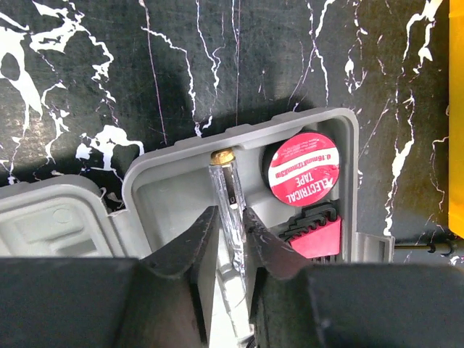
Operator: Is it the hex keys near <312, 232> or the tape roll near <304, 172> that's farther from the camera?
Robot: The hex keys
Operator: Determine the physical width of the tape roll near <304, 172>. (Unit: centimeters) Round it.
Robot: ~4cm
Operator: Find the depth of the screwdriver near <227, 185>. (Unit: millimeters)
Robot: ~145mm
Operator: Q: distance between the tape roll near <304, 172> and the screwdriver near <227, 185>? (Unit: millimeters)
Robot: ~42mm
